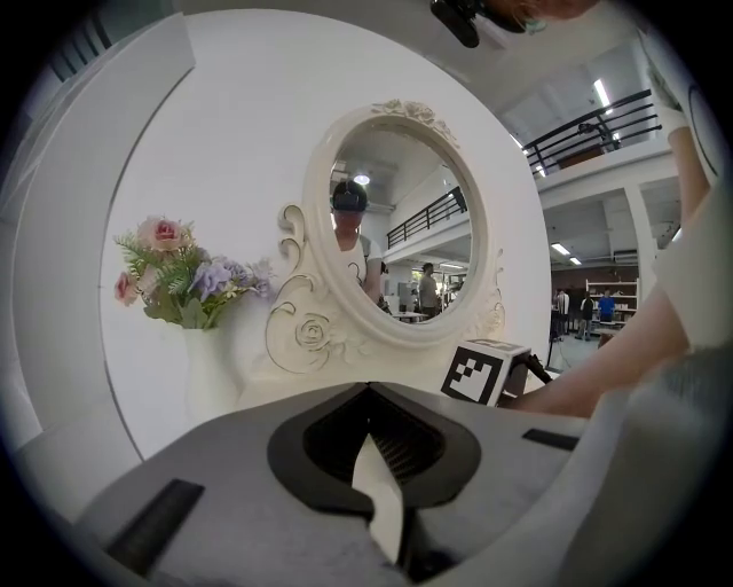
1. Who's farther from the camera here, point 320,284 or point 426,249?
Between point 320,284 and point 426,249, the greater distance from the camera belongs to point 426,249.
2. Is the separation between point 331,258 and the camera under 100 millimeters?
no
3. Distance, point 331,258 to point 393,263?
Between point 331,258 and point 393,263, the distance is 156 millimeters.
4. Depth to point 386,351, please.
The estimated depth of point 386,351 from the camera is 355 millimeters.
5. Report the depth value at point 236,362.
The camera sees point 236,362 at a depth of 276 millimeters.
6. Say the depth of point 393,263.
The camera depth at point 393,263 is 396 millimeters.
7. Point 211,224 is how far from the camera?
The distance from the camera to point 211,224 is 269 millimeters.
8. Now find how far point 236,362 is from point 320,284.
Point 320,284 and point 236,362 are 228 millimeters apart.
